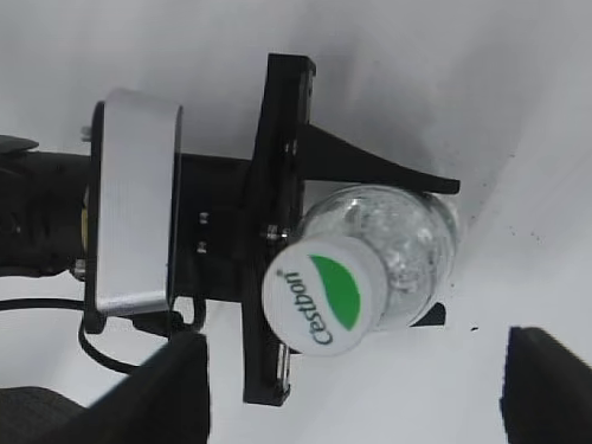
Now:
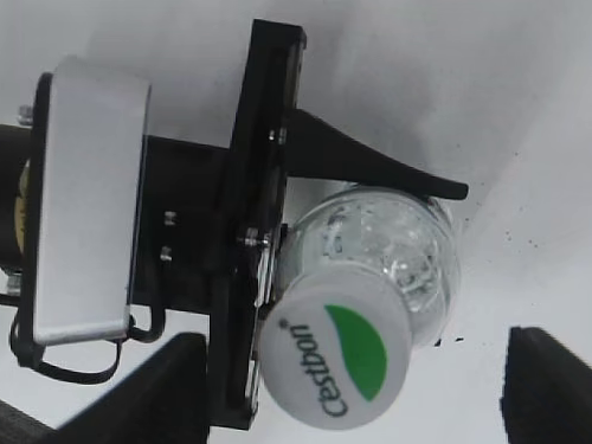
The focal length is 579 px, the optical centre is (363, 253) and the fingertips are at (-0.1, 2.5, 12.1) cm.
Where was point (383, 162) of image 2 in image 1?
[381, 164]
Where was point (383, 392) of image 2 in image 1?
[358, 323]
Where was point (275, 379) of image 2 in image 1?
[274, 319]
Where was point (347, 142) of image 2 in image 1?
[351, 148]
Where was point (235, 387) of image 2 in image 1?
[267, 368]
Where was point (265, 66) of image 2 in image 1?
[280, 91]
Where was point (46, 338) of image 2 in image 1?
[106, 306]
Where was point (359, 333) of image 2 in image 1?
[337, 276]
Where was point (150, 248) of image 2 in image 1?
[189, 244]
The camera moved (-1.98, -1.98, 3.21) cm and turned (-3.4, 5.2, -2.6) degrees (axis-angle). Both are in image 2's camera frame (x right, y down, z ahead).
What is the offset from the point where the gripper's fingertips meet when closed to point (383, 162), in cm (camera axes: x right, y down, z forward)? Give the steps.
In image 1: (381, 164)
Lens distortion: small
With the camera's turn undone = (381, 164) rotated by (3.4, -5.2, 2.6) degrees = (333, 128)
Parallax in x = 333 - 383 = -50 px
Pixels from centre = 333 - 363 = -30 px
Depth = (focal length * move right - pixels from centre * move ahead) / parallax = (579 * (-1.98) - (-30) * 3.21) / (-50) = (-1146.42 - (-96.3)) / (-50) = -1050.12 / (-50) = 21.0 cm
Right of the camera = (x - centre x) * depth / focal length = (383 - 363) * 21.0 / 579 = 0.7 cm
Down from the camera = (y - centre y) * depth / focal length = (162 - 253) * 21.0 / 579 = -3.3 cm
Offset = (right, down, depth) - fingertips = (0.7, -3.3, 21.0) - (-0.1, 2.5, 12.1) = (0.8, -5.8, 8.9) cm
Between the fingers? no
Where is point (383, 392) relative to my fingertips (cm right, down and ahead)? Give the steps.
In image 1: (358, 323)
Lens distortion: small
With the camera's turn undone = (358, 323) rotated by (3.4, -5.2, 2.6) degrees = (303, 287)
Parallax in y = 287 - 392 = -105 px
Pixels from centre = 287 - 253 = 34 px
Depth = (focal length * move down - pixels from centre * move ahead) / parallax = (579 * (-1.98) - 34 * 3.21) / (-105) = (-1146.42 - 109.14) / (-105) = -1255.56 / (-105) = 12.0 cm
Right of the camera = (x - centre x) * depth / focal length = (383 - 363) * 12.0 / 579 = 0.4 cm
Down from the camera = (y - centre y) * depth / focal length = (392 - 253) * 12.0 / 579 = 2.9 cm
Offset = (right, down, depth) - fingertips = (0.4, 2.9, 12.0) - (-0.1, 2.5, 12.1) = (0.5, 0.4, -0.1) cm
Between the fingers? yes
